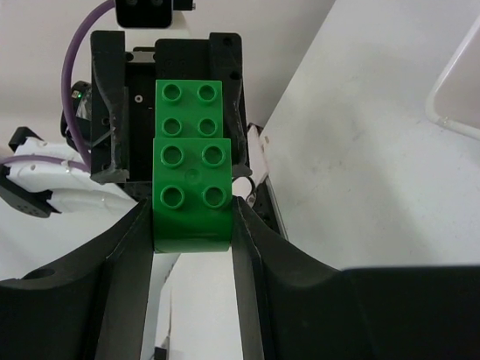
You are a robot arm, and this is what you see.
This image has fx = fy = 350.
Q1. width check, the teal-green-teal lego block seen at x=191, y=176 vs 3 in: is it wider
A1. no

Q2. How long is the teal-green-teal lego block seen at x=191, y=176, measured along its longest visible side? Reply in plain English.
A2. Around 1.8 in long.

